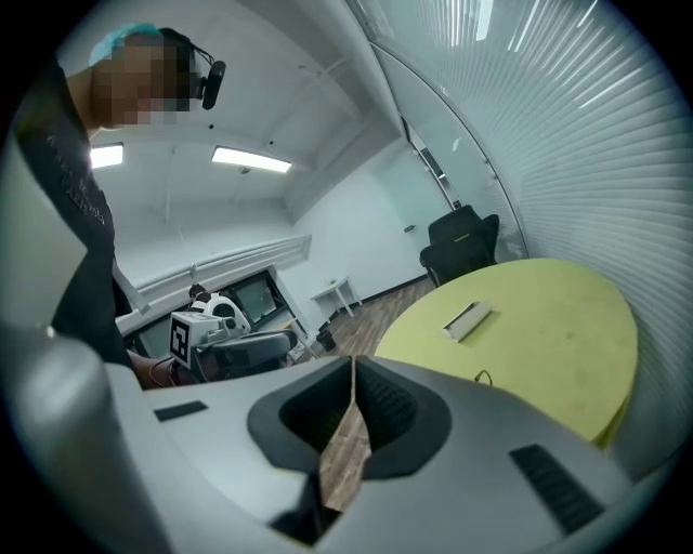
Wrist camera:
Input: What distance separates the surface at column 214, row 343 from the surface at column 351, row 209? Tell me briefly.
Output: Straight line: 10.8 feet.
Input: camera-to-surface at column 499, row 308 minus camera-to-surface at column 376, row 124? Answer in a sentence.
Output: I'd say -6.8 feet.
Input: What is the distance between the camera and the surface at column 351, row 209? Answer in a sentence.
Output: I'd say 10.2 feet.
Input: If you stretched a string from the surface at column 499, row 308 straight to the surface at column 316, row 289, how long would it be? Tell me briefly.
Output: Around 11.9 feet, point to point.
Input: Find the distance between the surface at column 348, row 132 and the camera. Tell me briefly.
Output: 8.9 feet, roughly.
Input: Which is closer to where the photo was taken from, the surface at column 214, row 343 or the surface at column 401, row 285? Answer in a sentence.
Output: The surface at column 214, row 343 is the nearer one.
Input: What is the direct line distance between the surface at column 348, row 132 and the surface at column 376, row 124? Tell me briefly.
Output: About 2.0 feet.
